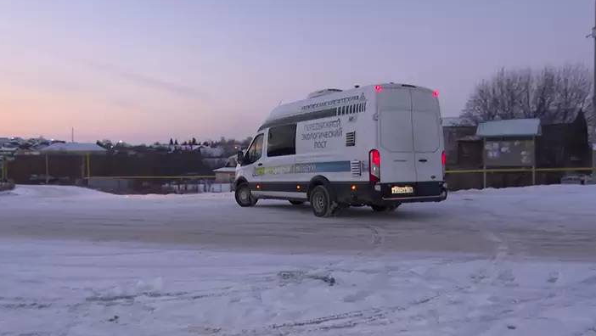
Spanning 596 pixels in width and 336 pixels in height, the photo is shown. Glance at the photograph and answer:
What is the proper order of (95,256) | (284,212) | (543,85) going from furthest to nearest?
(543,85) > (284,212) > (95,256)

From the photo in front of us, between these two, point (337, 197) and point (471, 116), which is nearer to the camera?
point (337, 197)

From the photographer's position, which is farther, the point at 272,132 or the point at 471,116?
the point at 471,116

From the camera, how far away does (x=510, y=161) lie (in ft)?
126

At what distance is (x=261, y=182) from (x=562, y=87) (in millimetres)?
48225

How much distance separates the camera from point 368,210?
45.7 feet

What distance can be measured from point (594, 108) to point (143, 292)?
20118 millimetres

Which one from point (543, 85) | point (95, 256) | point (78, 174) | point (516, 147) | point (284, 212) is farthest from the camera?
point (543, 85)

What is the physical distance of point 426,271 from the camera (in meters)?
6.24

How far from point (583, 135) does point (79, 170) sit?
4454 cm

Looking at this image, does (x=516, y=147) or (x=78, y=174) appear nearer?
(x=78, y=174)

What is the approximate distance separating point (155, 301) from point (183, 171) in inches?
1215

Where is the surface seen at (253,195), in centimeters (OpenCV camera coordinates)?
(-132, 82, 1530)

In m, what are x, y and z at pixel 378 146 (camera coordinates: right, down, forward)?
(1.73, -0.47, 11.18)

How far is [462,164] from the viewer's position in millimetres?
48315

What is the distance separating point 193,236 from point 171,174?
2374 centimetres

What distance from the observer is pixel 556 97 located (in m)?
53.4

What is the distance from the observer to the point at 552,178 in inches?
1177

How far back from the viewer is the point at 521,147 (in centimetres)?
3805

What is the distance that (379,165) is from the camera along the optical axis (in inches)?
439

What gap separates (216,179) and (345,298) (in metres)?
25.0

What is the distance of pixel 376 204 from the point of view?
11.5m

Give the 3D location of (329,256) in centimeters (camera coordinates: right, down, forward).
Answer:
(45, 127, 736)
